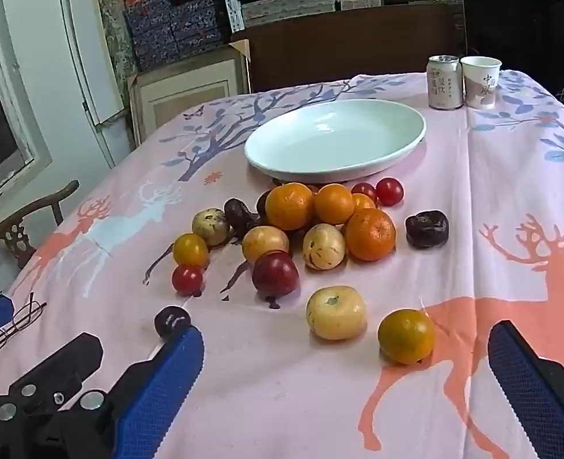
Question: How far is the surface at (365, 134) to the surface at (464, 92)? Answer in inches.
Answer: Approx. 8.6 inches

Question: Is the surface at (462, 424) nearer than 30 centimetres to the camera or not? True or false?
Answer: True

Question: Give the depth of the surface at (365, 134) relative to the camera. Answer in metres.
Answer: Approx. 0.514 metres

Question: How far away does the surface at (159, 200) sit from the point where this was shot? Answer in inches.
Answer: Approx. 20.4 inches

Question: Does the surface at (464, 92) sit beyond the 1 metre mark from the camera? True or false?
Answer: False

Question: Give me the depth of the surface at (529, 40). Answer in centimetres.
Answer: Approx. 89.5 centimetres

